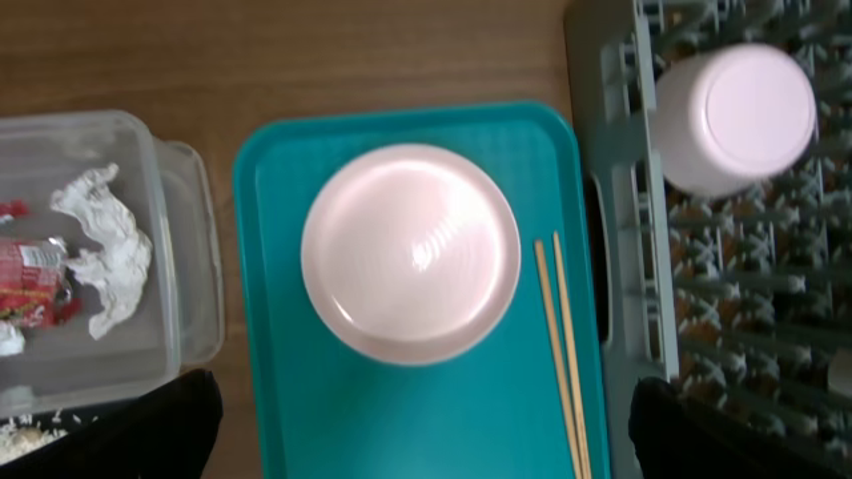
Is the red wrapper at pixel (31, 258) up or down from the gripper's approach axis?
down
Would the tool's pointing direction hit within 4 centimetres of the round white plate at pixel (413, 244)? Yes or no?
no
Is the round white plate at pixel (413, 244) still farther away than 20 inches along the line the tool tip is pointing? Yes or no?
no
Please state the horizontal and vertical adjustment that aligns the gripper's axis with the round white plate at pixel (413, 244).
0.5 inches left, 3.9 inches down
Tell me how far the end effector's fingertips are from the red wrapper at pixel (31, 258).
15.9 inches
